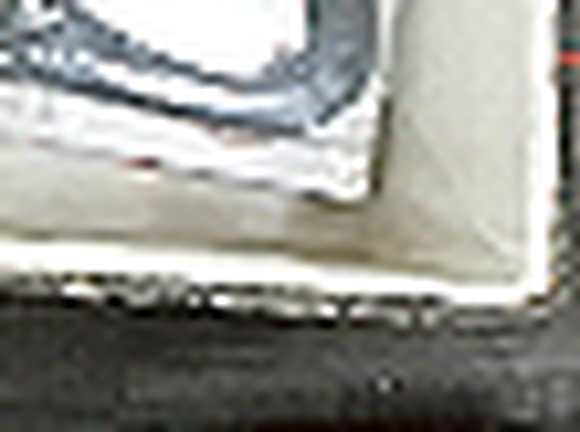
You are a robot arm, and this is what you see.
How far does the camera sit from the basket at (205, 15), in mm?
The distance between the lens and the basket at (205, 15) is 587 millimeters.
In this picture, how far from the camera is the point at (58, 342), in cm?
In this image, the depth of the point at (58, 342) is roughly 60.5 centimeters.
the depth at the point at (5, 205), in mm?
Looking through the camera, the point at (5, 205) is about 568 millimeters away.
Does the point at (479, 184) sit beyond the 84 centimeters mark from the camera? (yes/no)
No
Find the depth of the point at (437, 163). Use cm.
Measured from the camera, the point at (437, 163) is 63.6 centimeters away.
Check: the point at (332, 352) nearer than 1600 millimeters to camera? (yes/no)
Yes
